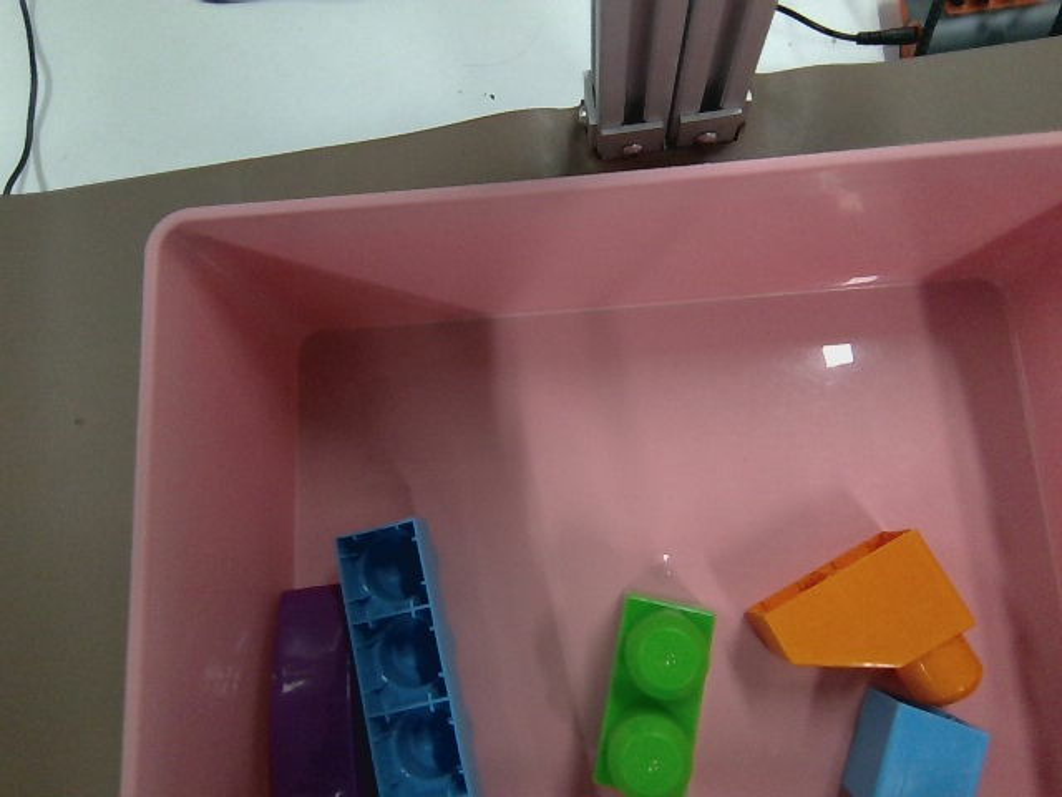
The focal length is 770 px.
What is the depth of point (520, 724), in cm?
30.1
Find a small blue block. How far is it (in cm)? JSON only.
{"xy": [915, 757], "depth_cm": 25.8}
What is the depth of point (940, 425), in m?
0.31
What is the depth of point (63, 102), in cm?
51.0
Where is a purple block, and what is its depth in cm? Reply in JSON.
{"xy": [314, 689], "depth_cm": 27.6}
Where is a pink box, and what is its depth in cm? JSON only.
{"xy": [214, 500], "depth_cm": 26.5}
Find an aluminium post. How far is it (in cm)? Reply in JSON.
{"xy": [662, 75], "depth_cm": 29.4}
